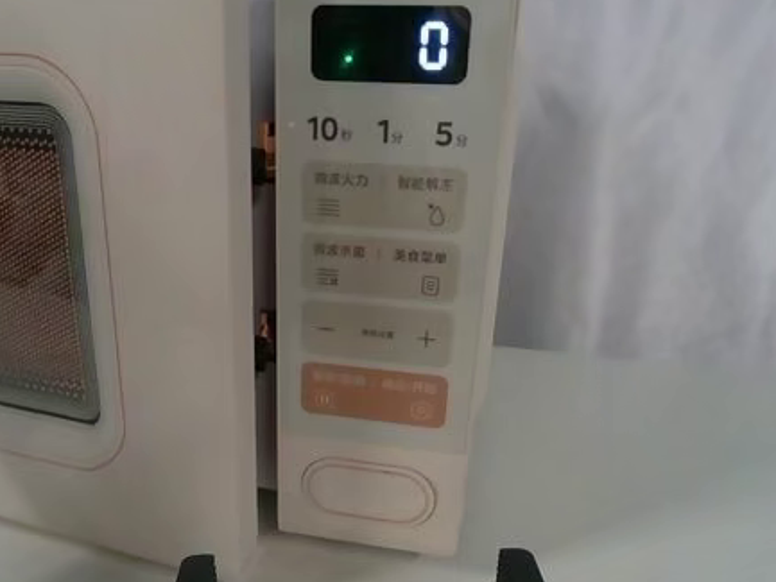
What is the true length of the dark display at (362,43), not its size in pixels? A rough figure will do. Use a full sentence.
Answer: At full length, the dark display at (362,43) measures close to 52mm.
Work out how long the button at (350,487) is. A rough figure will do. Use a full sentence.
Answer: In real life, the button at (350,487) is about 57mm long.
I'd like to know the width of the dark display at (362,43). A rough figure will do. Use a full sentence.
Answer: The width of the dark display at (362,43) is 23mm.
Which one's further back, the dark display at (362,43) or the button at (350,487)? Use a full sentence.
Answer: In this photo, of the dark display at (362,43) and the button at (350,487), the more distant one is the button.
